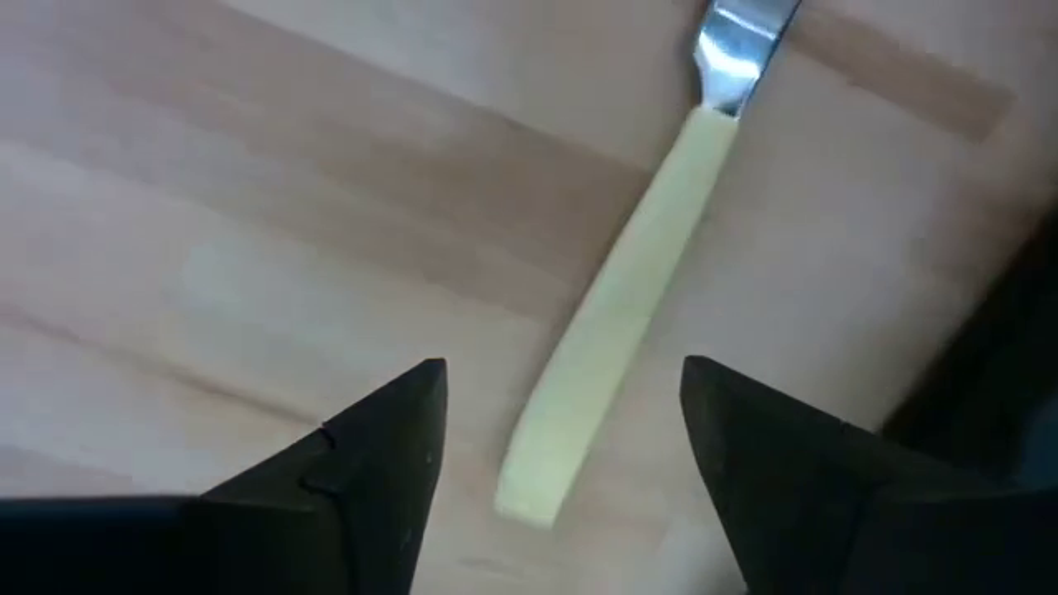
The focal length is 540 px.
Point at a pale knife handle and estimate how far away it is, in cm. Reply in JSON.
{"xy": [582, 377], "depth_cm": 12.9}
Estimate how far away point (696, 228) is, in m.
0.12
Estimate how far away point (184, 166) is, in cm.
11.8
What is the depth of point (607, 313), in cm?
12.5
